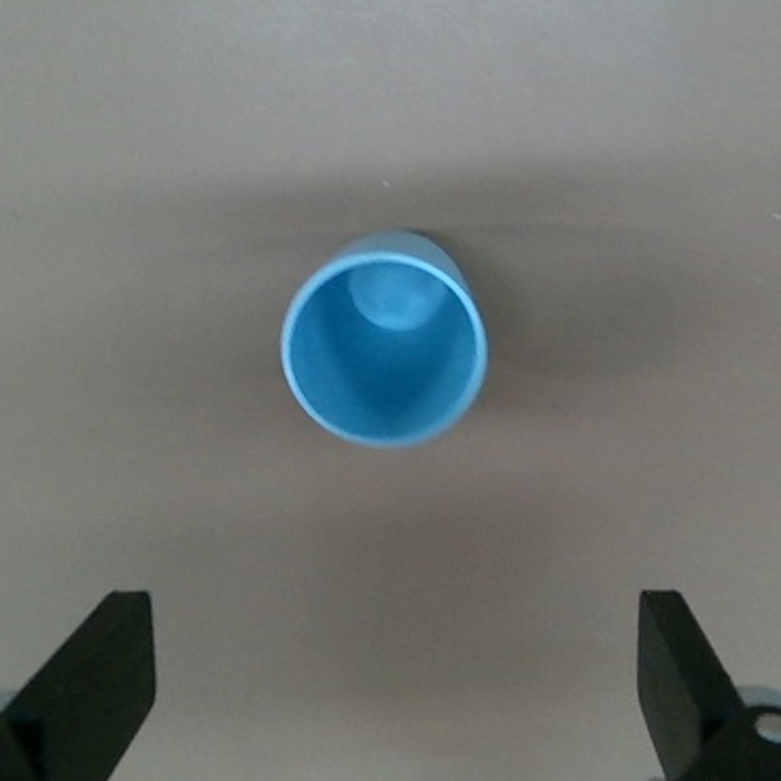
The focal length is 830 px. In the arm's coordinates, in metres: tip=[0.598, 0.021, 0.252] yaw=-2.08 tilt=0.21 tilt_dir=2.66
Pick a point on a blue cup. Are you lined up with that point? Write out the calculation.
Blue cup: at (385, 332)
Where the gripper would land: (425, 268)
Gap right in the image ≈ -0.022 m
Gap up in the image ≈ -0.033 m
Image right, in the arm's axes = (cos(yaw), sin(yaw)) = (cos(-2.08), sin(-2.08)) = (-0.487, -0.873)
Image up, in the arm's axes = (-sin(yaw), cos(yaw)) = (0.873, -0.487)
Move = gap right × image right + gap up × image up = -0.022 × (-0.487, -0.873) + (-0.033) × (0.873, -0.487) = (-0.018, 0.035) m
New position = tip + move = (0.598, 0.021) + (-0.018, 0.035) = (0.580, 0.056) m
Distance to move = √((-0.018)² + 0.035²) = 0.039 m
Lined up (within 0.02 m)? 0.039 ≥ 0.02, so no
